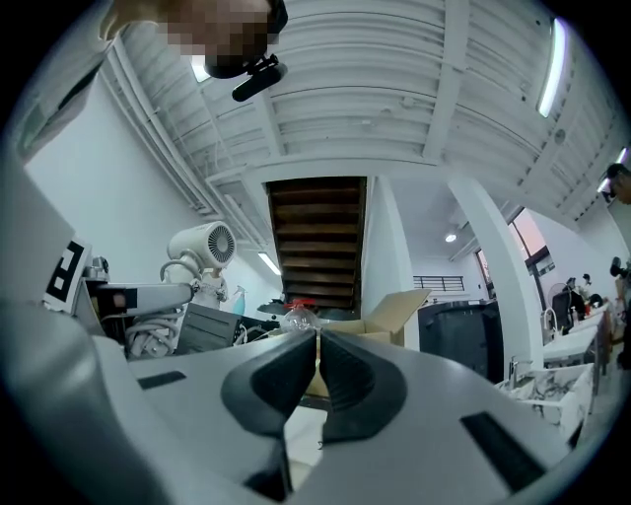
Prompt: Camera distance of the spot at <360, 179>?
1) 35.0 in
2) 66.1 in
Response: 2) 66.1 in

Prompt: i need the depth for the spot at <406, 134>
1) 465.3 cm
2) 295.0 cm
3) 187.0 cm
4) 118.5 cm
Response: 4) 118.5 cm

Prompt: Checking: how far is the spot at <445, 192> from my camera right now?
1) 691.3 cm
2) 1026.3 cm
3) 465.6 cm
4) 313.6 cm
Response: 4) 313.6 cm

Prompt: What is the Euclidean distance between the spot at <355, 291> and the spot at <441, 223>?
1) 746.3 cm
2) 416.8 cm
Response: 2) 416.8 cm

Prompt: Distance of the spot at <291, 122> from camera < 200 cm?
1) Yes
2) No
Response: 1) Yes

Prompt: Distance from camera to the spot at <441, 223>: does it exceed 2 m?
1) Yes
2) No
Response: 1) Yes

